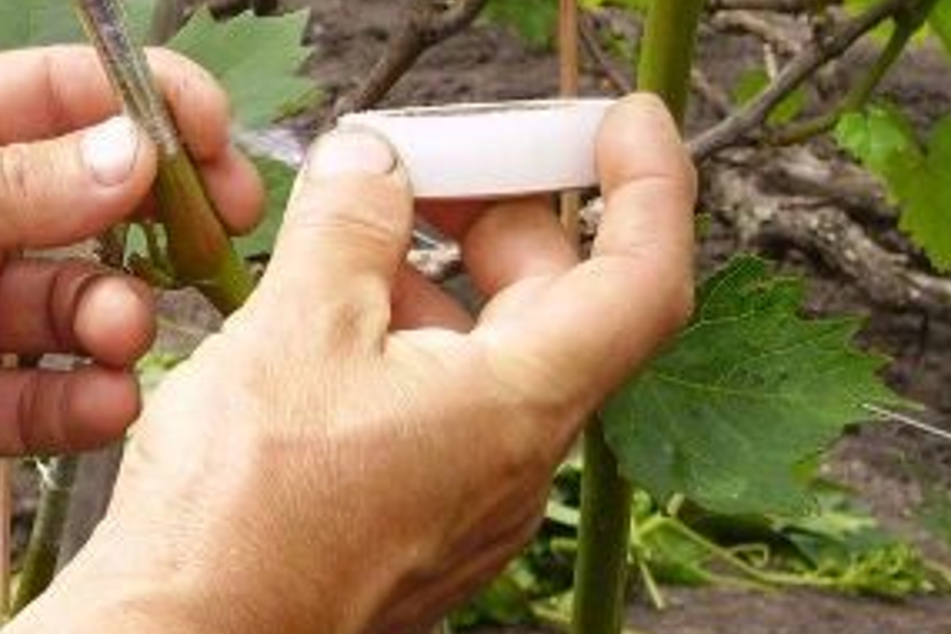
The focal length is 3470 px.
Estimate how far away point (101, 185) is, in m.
0.958
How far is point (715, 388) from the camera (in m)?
0.997
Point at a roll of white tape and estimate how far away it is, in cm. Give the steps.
Position in the image: (492, 145)
Edges: (338, 125), (592, 148)
Size in the image = √((592 - 338)² + (148 - 125)²) = 255 px
True size ≈ 6.9 cm
Distance = focal length × true size / size in the image = 3470 × 6.9 / 255 = 93.9 cm
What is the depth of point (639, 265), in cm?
92.0
